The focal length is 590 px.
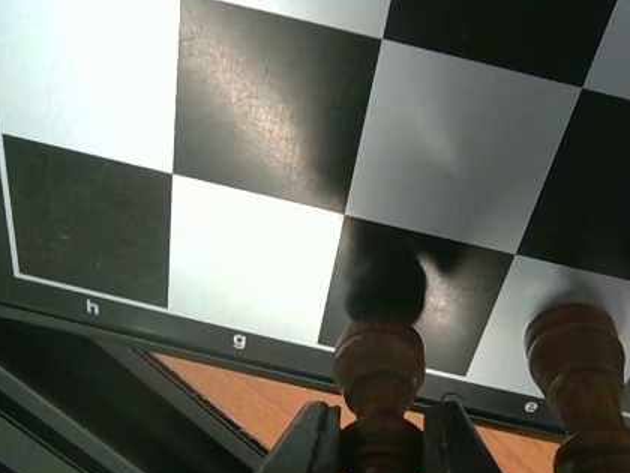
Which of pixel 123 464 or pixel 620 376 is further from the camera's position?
pixel 123 464

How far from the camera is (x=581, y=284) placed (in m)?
0.10

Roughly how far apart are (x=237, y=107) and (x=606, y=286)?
0.07 meters

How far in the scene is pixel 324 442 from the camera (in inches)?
2.97

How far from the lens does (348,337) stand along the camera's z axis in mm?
108

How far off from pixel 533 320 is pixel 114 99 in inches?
3.36

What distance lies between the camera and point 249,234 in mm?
112

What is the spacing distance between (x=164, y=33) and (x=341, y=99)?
0.03 meters

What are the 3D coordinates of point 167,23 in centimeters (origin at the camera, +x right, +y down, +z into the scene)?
(-2.3, -3.3, 9.4)

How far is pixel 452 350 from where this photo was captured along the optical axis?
11.7 cm

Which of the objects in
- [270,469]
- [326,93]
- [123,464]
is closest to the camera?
[270,469]

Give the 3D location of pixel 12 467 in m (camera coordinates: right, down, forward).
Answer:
(-0.096, 0.074, 0.199)

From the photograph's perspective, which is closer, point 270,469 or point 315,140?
point 270,469

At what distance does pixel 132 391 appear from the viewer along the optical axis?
0.20 m

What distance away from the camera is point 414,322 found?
11.5 centimetres

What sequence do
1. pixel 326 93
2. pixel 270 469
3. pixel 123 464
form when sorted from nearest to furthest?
pixel 270 469, pixel 326 93, pixel 123 464

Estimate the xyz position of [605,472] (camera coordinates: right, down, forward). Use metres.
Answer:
(0.041, 0.034, 0.080)

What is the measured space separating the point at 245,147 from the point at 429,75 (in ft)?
0.11

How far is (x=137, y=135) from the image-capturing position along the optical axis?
10.5 centimetres

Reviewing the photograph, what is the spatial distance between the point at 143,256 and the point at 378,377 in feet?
0.17

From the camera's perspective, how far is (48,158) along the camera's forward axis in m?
0.11
